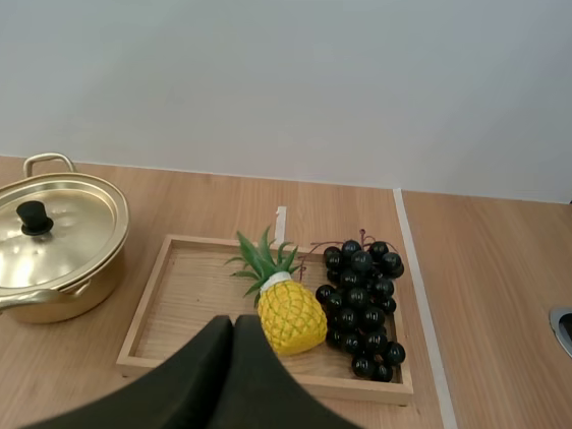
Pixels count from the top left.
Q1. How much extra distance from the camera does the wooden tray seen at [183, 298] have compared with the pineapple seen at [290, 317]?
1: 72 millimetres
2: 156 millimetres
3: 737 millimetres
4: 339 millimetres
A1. 1

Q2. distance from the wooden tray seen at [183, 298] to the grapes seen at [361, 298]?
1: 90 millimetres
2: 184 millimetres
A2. 2

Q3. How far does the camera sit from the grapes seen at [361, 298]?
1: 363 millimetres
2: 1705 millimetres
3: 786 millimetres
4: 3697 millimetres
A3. 1

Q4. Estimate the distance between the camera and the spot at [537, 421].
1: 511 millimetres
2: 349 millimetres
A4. 2

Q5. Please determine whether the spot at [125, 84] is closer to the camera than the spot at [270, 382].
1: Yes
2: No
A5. 2

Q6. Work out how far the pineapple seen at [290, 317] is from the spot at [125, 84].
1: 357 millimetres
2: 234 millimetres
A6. 1

